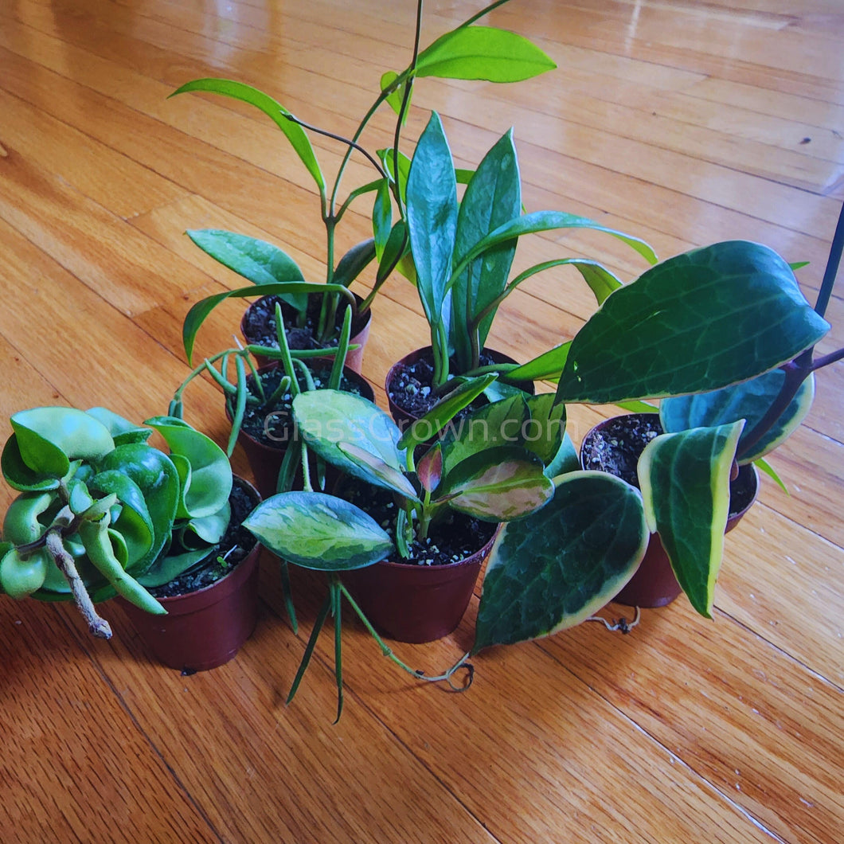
Estimate the camera's range to the plastic nursery pot at column 655, row 557.
[A] 48.0 in [B] 104.0 in [C] 22.1 in

C

Find the true width of the plastic nursery pot at column 655, row 557.
[A] 0.4 in [B] 0.8 in [C] 3.5 in [D] 1.6 in

C

Depth estimate for the long narrow leaf at column 267, row 111, please.
[A] 23.5 in [B] 75.1 in [C] 134.3 in [D] 42.0 in

A

